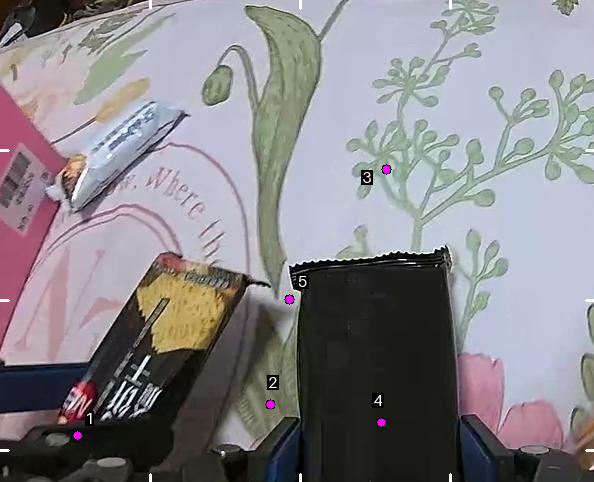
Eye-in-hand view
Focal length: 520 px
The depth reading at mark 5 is 23.3 cm.
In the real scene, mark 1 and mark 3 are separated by 18.1 cm, point to point.
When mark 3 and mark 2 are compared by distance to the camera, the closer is mark 2.
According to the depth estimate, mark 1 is 14.1 cm from the camera.
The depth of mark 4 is 13.2 cm.
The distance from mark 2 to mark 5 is 4.8 cm.
